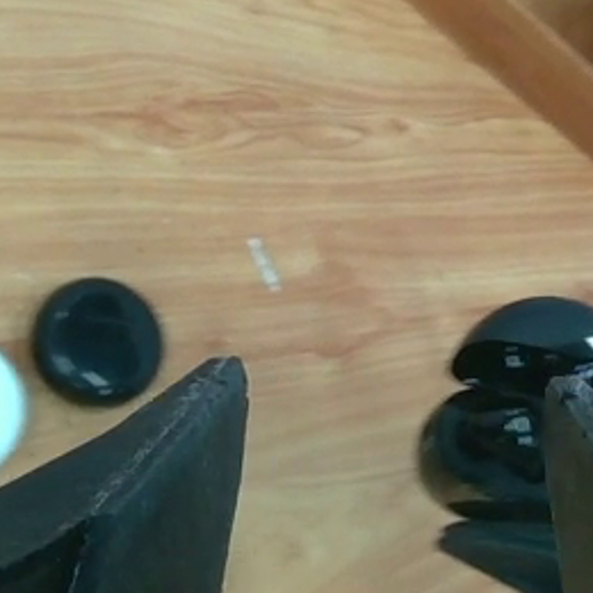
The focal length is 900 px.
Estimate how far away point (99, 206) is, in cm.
35.9
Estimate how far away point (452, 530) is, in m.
0.193
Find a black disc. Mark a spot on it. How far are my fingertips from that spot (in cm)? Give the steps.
Where the fingertips would meet: at (390, 392), depth ≈ 14.9 cm
Black disc: at (94, 336), depth ≈ 31.8 cm
Ahead = object depth − fingertip depth = 31.8 − 14.9 = 16.9 cm
Right of the fingertips ≈ -10.7 cm
Down from the fingertips ≈ 0.1 cm
Straight-line distance = √(ahead² + right² + down²) = √(16.9² + (-10.7)² + 0.1²) = 20.0 cm
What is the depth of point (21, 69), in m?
0.358
